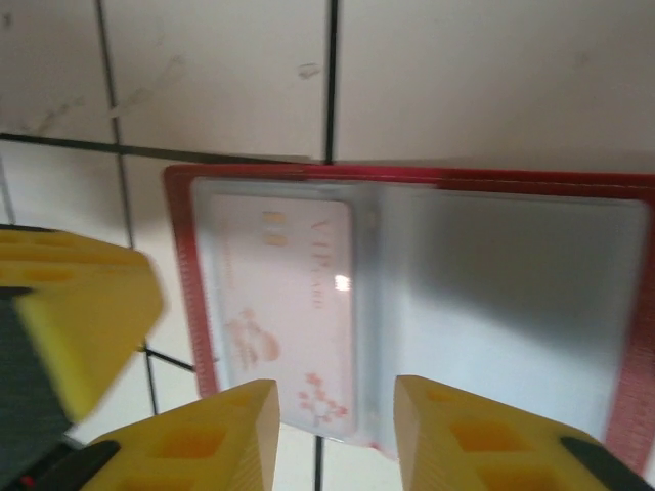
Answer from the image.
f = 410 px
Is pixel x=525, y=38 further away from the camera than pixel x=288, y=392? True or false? false
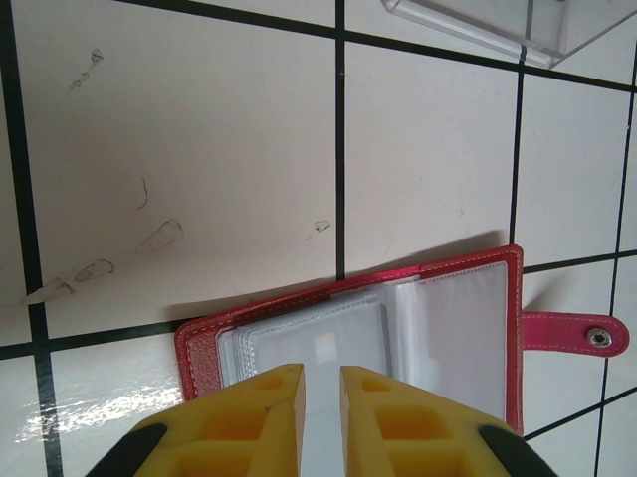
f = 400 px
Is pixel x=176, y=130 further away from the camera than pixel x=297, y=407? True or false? true
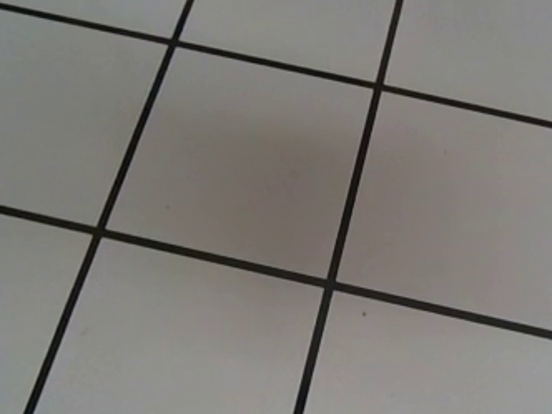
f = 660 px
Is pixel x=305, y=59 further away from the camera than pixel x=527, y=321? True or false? true
